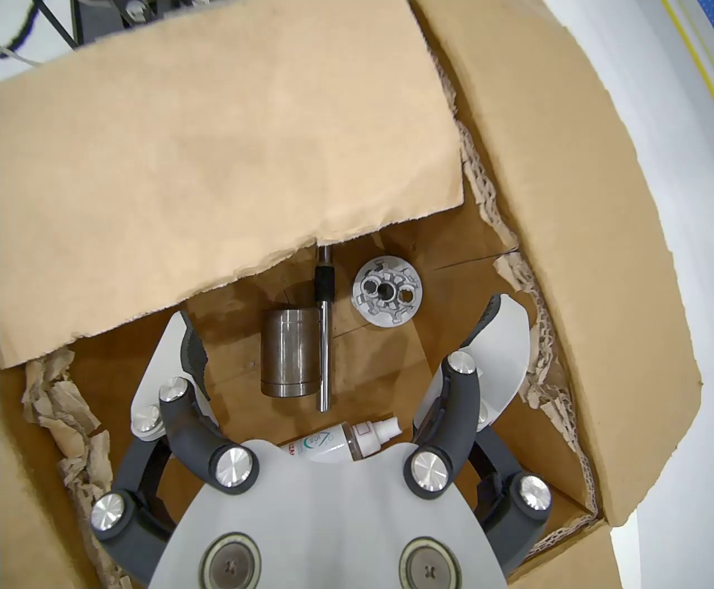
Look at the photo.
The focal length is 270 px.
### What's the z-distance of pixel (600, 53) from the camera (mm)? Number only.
1144

